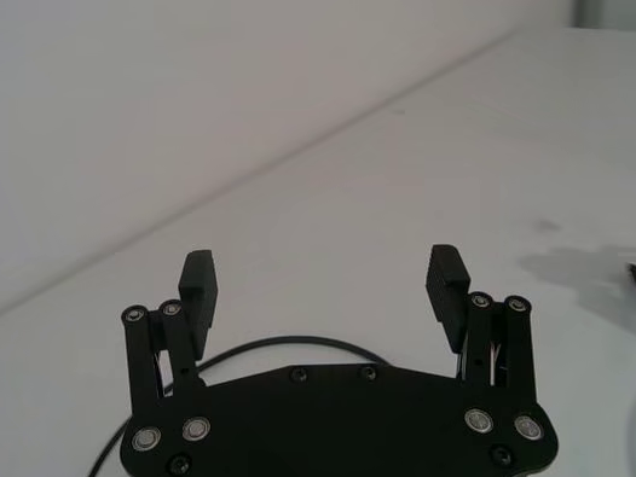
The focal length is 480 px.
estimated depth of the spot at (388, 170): 50 centimeters.
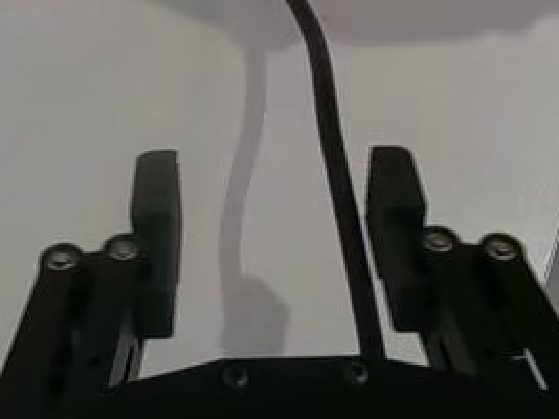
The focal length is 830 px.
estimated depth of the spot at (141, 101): 24 centimeters.
